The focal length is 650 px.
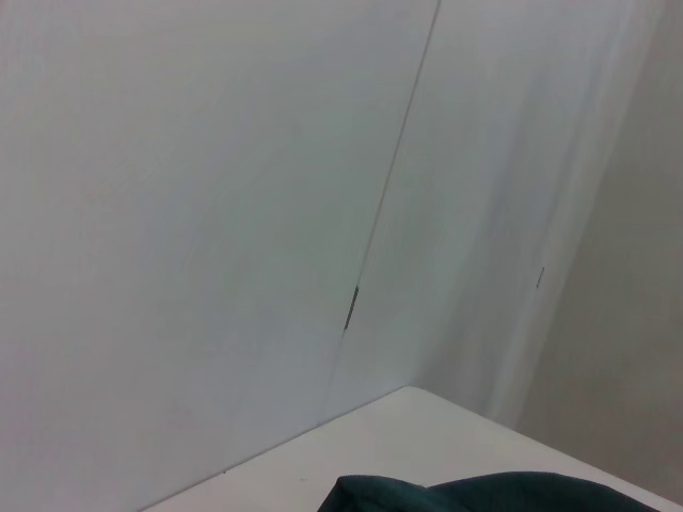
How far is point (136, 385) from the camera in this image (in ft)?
1.25

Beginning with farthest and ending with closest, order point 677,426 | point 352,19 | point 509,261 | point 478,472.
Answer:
1. point 677,426
2. point 509,261
3. point 478,472
4. point 352,19

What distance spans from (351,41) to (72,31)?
0.22m

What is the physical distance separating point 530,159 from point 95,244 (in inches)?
28.90

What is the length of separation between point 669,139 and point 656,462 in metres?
0.74

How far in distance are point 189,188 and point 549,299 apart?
120.9 cm

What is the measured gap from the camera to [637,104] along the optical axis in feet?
4.91

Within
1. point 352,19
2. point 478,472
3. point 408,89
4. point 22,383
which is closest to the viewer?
point 22,383

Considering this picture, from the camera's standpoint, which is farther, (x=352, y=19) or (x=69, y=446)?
(x=352, y=19)

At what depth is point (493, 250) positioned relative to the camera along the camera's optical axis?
0.92 meters

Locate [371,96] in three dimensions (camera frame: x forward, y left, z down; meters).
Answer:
(0.499, -0.029, -0.125)

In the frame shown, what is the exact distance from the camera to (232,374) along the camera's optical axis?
1.518ft

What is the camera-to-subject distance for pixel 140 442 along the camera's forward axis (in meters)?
0.40

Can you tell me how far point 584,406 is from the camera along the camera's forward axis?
5.141 feet

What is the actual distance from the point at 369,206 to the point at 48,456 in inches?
12.41

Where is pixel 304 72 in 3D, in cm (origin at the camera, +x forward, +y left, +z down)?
(41.9, 1.9, -12.1)

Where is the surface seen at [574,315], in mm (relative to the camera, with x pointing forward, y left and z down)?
(1568, -575, 135)

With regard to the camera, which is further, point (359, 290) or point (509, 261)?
point (509, 261)

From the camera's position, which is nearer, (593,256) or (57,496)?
(57,496)

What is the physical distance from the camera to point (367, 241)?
574 mm

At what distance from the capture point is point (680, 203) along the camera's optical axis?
1.47 metres

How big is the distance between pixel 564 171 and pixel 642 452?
30.88 inches

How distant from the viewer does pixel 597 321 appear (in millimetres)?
1548
